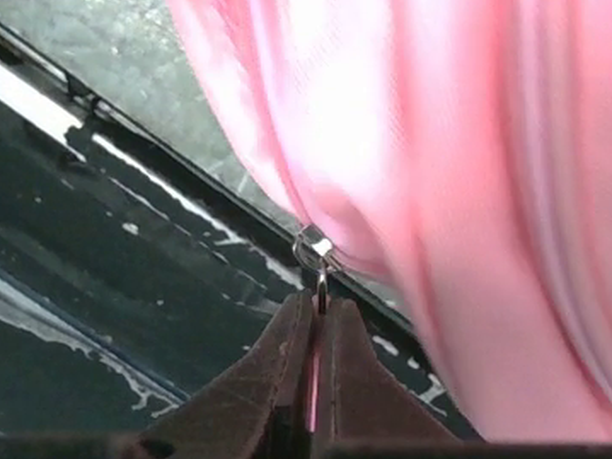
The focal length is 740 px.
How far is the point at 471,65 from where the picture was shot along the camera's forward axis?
0.180 metres

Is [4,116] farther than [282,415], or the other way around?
[4,116]

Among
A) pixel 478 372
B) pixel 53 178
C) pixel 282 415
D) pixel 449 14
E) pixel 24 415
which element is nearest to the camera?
pixel 282 415

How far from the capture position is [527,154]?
0.600 ft

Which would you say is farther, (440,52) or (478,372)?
(478,372)

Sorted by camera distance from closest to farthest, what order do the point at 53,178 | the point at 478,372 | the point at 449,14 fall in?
the point at 449,14, the point at 478,372, the point at 53,178

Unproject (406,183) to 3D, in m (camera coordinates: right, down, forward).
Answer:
(0.026, -0.012, 0.191)

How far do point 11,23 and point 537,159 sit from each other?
0.503 feet

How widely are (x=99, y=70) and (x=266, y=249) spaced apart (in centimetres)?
7.2

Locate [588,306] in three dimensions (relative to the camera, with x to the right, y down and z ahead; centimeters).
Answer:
(7.5, 2.0, 19.2)

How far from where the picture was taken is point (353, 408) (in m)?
0.087

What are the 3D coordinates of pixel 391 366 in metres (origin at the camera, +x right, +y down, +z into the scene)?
(0.028, 0.044, 0.241)

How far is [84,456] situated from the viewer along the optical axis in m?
0.034

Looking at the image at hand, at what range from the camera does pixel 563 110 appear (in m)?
0.177

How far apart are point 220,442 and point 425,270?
0.129 m

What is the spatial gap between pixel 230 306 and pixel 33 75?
9.2 centimetres

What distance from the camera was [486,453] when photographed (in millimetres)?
33

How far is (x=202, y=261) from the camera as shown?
236 mm

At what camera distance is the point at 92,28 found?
0.703ft

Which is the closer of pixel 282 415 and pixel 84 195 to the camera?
pixel 282 415

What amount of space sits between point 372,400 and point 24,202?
0.178m

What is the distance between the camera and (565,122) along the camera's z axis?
178mm

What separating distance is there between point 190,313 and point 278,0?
0.357 feet
